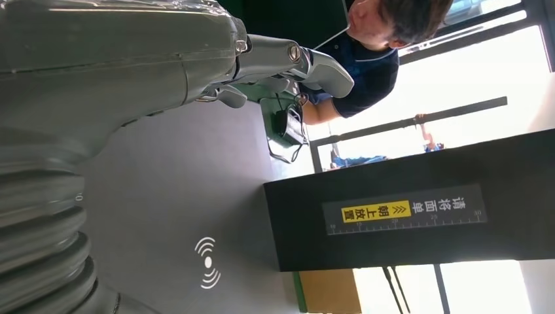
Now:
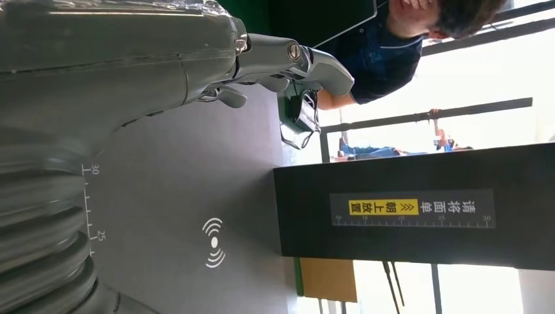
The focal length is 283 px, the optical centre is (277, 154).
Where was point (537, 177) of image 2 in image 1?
[520, 167]
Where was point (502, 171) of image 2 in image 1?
[487, 165]
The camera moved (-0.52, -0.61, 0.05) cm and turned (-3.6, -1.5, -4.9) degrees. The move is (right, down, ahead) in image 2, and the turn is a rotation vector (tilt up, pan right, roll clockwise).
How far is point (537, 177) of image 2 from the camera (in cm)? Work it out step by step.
Match in image 1: (520, 167)
Lens distortion: small
With the camera's turn undone = (520, 167) rotated by (3.6, 1.5, 4.9) degrees = (531, 171)
Parallax in x = 531 − 537 = -6 px, too small to triangulate
Depth by eye ≈ 29.1 cm
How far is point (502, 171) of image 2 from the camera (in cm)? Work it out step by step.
Match in image 1: (487, 165)
Lens distortion: small
With the camera's turn undone = (487, 165) rotated by (3.6, 1.5, 4.9) degrees = (497, 166)
Parallax in x = 497 − 502 = -5 px, too small to triangulate
Depth by eye ≈ 30.4 cm
